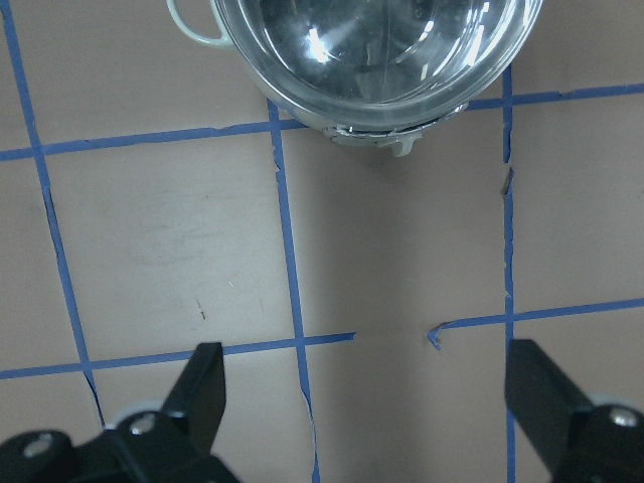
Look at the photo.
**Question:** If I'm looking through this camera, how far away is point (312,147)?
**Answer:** 0.484 m

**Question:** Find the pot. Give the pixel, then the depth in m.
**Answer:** (372,61), 0.433 m

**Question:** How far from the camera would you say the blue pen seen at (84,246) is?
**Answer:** Blue pen not visible

